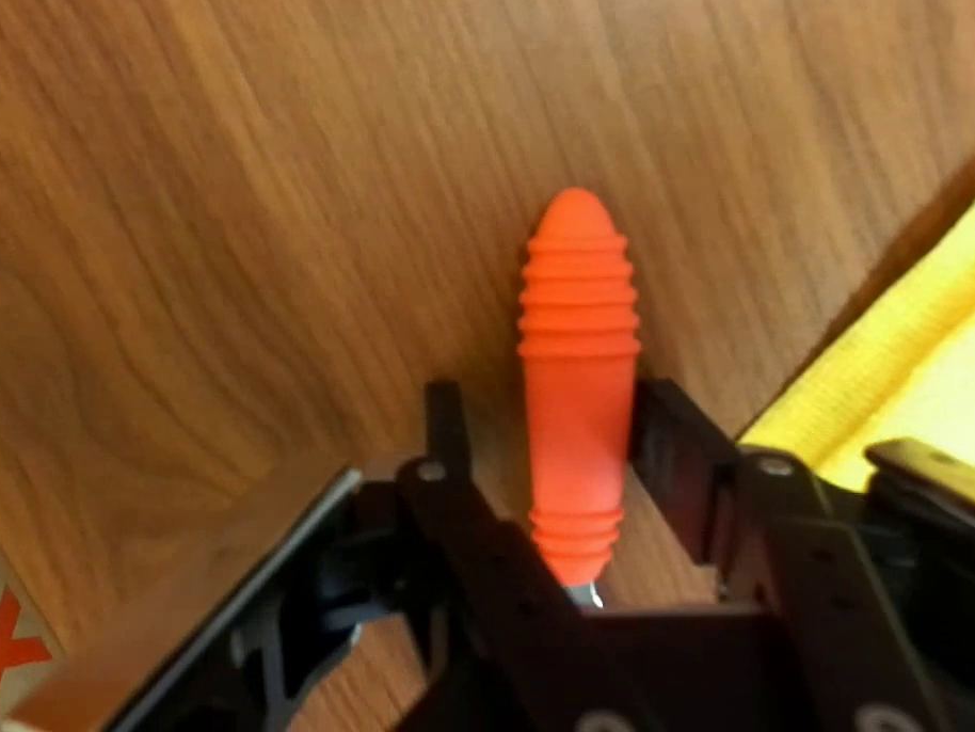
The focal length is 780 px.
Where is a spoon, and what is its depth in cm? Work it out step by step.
Location: (579, 386)
Edges: (568, 190), (596, 582)
Size in the image = sqrt((596 - 568)**2 + (582 - 190)**2) = 393 px
True size ~ 8.3 cm
Depth = focal length * true size / size in the image = 780 * 8.3 / 393 = 16.5 cm
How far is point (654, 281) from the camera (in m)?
0.165
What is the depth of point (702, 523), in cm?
13.6
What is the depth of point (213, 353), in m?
0.172
